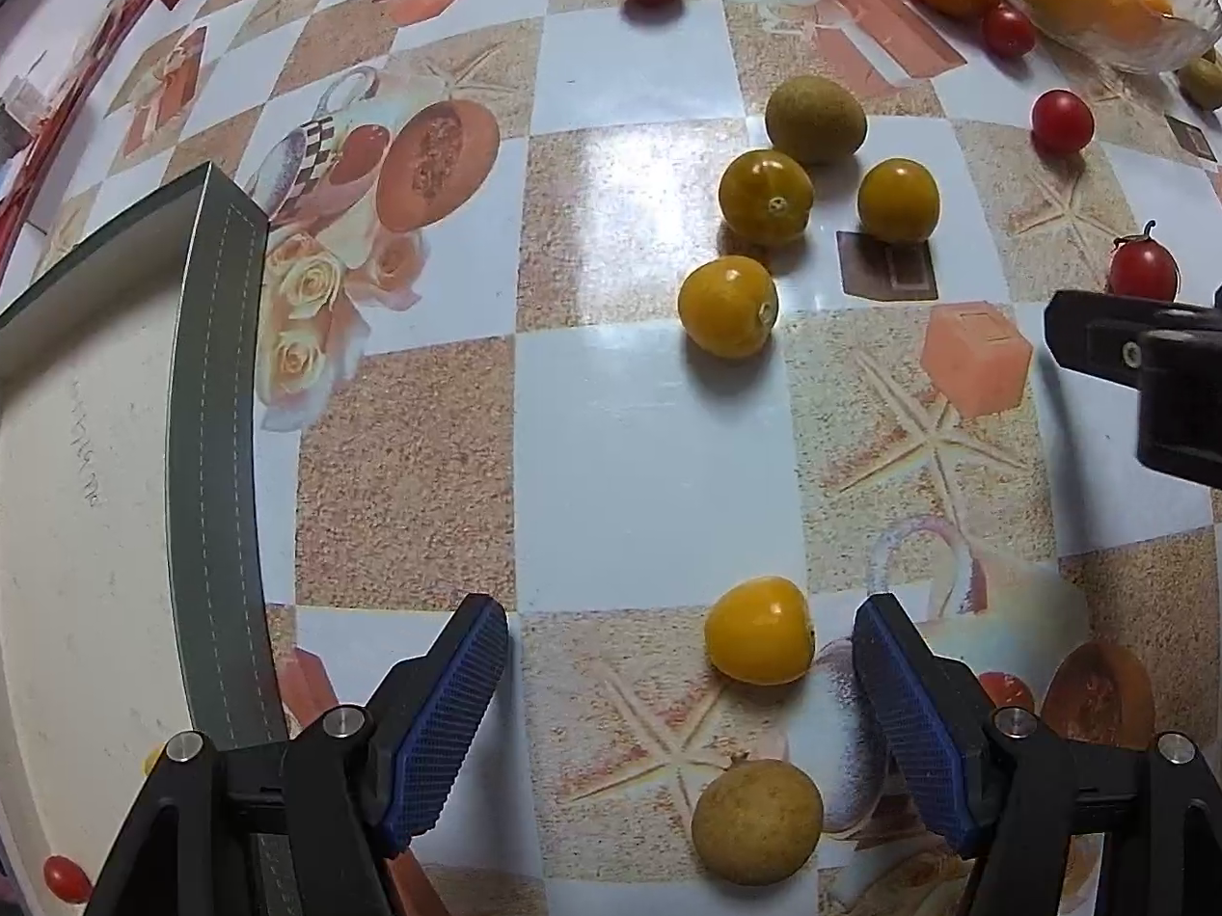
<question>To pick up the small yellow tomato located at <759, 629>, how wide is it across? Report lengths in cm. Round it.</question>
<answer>2 centimeters</answer>
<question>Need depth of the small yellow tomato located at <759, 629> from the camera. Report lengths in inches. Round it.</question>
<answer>4 inches</answer>
